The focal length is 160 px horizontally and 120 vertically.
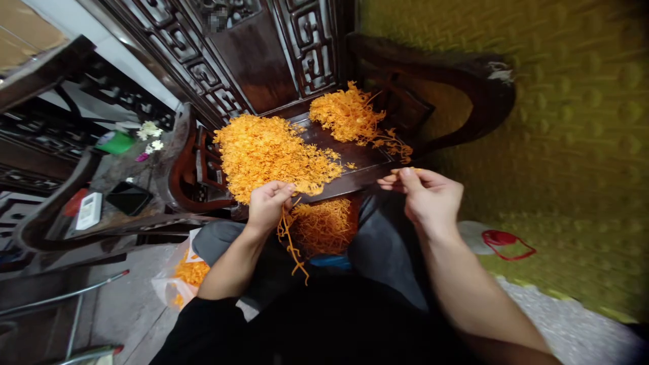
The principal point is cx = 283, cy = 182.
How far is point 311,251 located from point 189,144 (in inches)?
24.79

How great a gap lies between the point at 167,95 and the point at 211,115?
7.63 inches

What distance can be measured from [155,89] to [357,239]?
35.93 inches

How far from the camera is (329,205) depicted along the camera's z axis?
587mm

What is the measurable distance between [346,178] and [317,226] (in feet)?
0.738

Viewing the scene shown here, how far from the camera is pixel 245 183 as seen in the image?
17.89 inches

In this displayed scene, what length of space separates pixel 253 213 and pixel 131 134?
0.711m

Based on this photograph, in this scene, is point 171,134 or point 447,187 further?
point 171,134

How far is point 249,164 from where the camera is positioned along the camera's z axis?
44.8cm

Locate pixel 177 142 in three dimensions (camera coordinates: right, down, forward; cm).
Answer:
(-30.1, -14.9, 45.0)

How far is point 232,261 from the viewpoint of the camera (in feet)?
0.905

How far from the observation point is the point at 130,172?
0.491 metres

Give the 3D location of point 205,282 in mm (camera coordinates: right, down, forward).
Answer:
(-144, 240, 290)

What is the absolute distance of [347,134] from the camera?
1.607 ft

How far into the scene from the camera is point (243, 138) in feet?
1.346

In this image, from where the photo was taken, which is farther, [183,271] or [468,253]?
[183,271]

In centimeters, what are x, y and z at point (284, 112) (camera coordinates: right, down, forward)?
(0.3, -37.7, 65.1)

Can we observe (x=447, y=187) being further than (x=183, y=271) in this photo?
No

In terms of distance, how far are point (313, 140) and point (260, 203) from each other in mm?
602

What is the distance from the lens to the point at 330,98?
1.695 ft

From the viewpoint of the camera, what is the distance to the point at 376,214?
36.4cm
